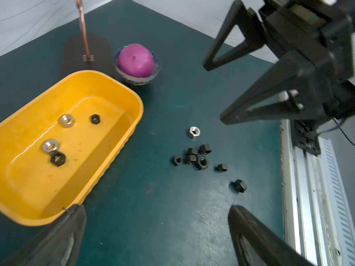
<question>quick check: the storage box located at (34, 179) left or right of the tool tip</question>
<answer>Left</answer>
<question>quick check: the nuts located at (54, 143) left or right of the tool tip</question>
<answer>Left</answer>
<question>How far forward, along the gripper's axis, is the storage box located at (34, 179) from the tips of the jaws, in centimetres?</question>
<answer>About 12.5 cm</answer>
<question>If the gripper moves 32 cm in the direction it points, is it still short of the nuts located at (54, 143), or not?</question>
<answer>No</answer>
